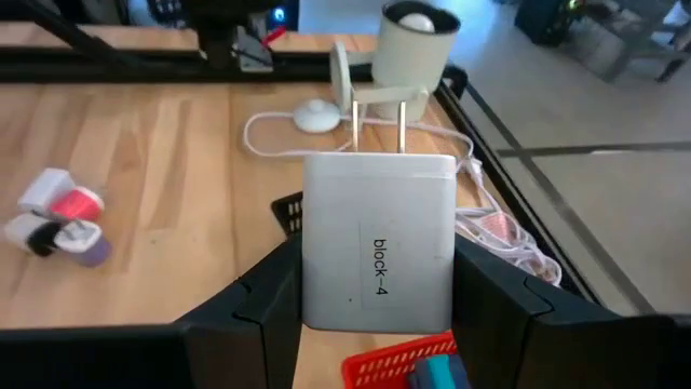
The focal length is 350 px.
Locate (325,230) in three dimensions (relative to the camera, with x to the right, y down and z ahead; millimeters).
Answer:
(-5, 10, 89)

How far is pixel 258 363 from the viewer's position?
61 mm

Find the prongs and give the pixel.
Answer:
(402, 128)

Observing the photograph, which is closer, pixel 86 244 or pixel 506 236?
pixel 86 244

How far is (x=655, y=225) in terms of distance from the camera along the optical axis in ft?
5.68

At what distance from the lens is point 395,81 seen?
0.49 meters

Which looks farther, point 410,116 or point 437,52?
point 410,116

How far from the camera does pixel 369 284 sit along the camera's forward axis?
88 millimetres

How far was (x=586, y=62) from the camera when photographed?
9.318 feet

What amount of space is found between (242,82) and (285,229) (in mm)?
330

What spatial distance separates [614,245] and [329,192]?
198.6cm

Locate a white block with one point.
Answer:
(377, 254)

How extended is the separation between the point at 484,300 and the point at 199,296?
1.023 ft

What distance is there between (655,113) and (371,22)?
7.032ft

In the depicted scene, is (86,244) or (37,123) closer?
(86,244)

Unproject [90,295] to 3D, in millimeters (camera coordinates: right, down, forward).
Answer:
(-229, 94, 314)

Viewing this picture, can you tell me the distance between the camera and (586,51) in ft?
9.56

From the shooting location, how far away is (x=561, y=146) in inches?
80.58

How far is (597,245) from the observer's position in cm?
159.2
